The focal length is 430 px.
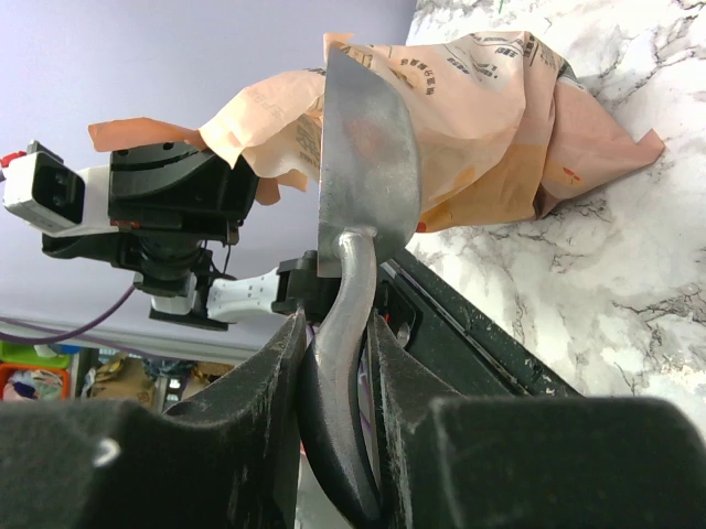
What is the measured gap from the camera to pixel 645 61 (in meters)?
0.27

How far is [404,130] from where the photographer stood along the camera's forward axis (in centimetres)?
16.8

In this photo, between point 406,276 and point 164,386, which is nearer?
point 406,276

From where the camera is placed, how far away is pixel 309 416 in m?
0.10

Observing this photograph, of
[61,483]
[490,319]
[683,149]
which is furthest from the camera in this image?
[490,319]

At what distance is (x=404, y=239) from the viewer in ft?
0.56

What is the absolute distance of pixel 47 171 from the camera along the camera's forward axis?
0.949 feet

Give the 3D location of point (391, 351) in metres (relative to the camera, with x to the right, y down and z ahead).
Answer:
(0.009, 0.021, 0.107)

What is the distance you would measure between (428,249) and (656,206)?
0.28 m

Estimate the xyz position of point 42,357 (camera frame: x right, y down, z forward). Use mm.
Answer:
(-1516, 440, 2070)

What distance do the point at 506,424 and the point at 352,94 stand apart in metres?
0.15

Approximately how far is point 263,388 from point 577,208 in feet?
0.94

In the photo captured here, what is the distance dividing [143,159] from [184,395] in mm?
2297

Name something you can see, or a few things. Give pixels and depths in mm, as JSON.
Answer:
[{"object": "grey metal scoop", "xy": [364, 154], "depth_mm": 157}]

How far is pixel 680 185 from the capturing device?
9.21 inches

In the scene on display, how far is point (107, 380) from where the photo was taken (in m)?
2.14

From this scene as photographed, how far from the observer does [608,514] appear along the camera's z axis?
0.03m

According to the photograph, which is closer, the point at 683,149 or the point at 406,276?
the point at 683,149
